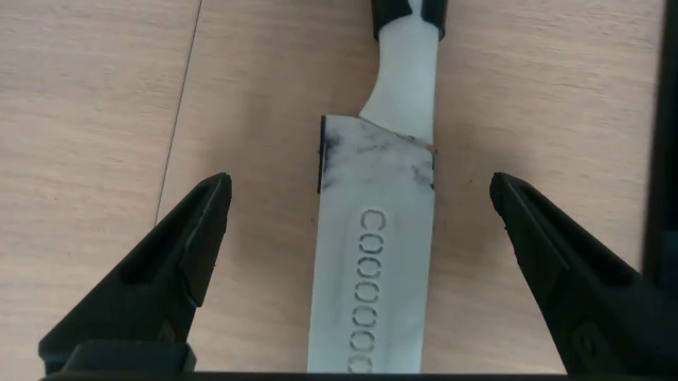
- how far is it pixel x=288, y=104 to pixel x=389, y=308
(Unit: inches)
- approx. 4.0 in
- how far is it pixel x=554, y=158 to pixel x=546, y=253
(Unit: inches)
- approx. 3.4 in
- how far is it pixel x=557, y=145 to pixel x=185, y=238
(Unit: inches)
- approx. 6.3 in
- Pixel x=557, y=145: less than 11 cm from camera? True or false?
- false
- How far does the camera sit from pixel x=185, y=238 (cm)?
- approx. 8.9 cm
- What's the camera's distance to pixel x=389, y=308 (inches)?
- approx. 5.2 in
